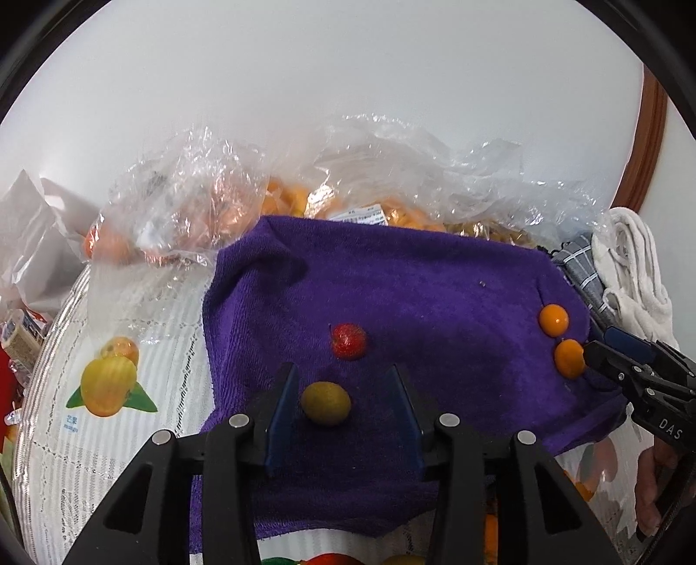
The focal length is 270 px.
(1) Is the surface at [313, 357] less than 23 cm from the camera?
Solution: yep
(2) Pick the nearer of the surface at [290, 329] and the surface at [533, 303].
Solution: the surface at [290, 329]
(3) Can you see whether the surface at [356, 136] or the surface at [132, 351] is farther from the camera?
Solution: the surface at [356, 136]
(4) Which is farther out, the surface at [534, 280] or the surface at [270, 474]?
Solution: the surface at [534, 280]
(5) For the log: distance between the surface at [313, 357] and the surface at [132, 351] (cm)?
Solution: 13.6 cm
